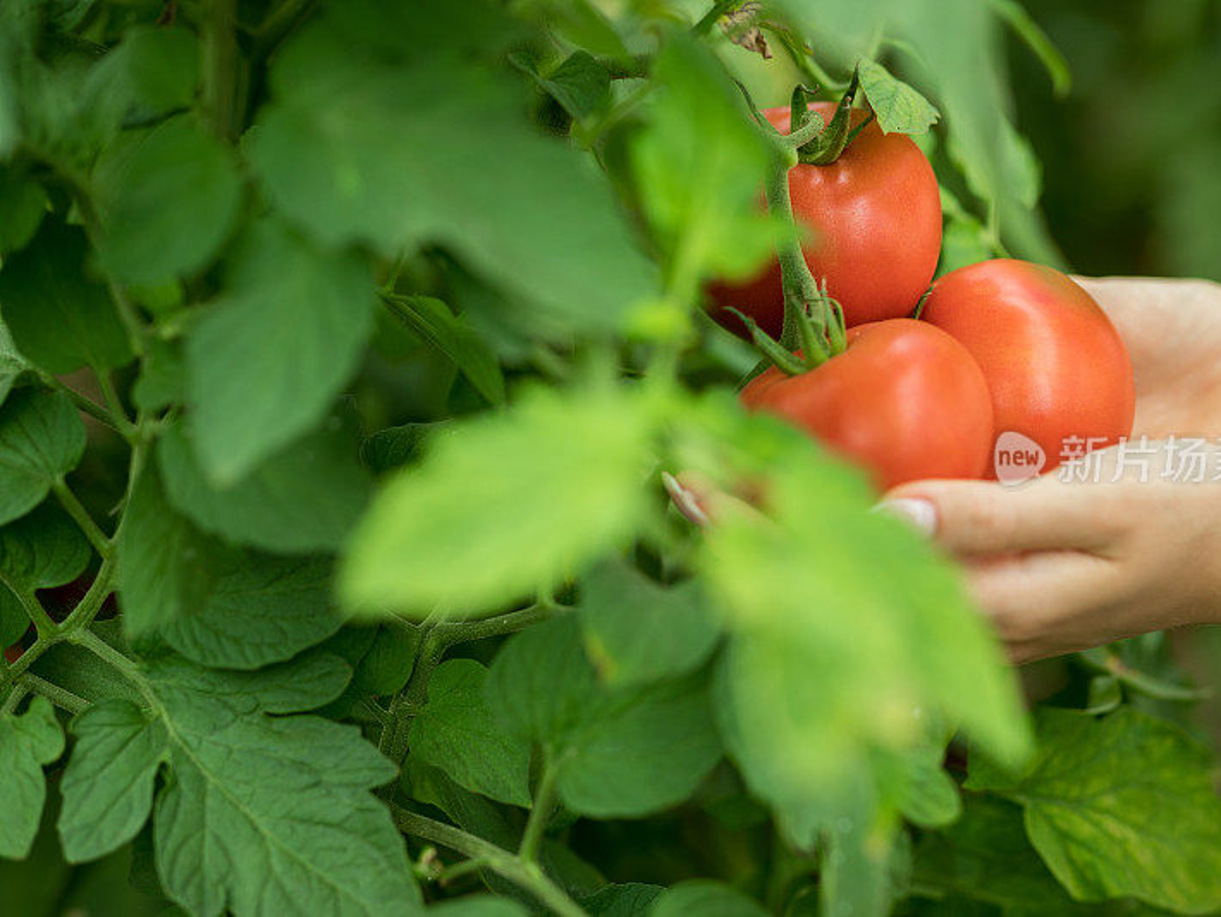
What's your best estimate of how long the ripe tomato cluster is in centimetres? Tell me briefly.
It measures roughly 14.4 cm.

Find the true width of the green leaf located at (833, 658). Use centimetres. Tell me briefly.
4.8 cm

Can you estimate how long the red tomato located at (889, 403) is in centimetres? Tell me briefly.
6.6 cm.

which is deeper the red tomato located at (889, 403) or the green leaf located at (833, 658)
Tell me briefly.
The red tomato is further away.

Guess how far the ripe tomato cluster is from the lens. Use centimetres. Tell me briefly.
It's 54.3 cm away.

